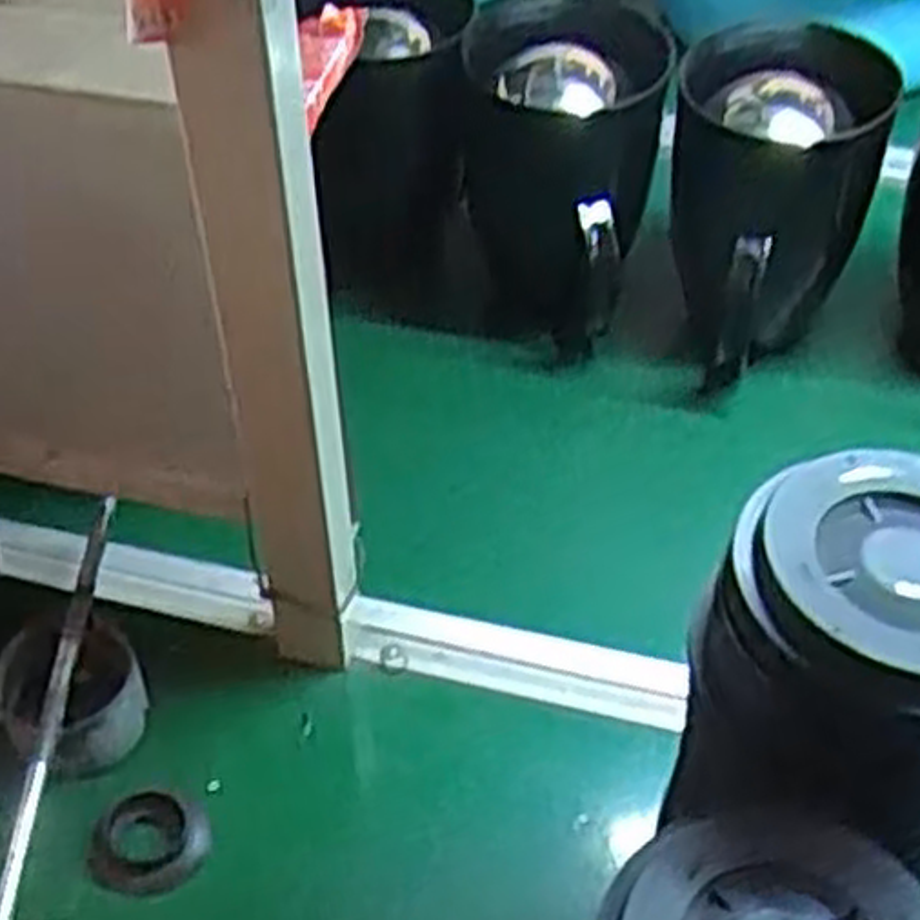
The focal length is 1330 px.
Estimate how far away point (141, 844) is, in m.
0.672
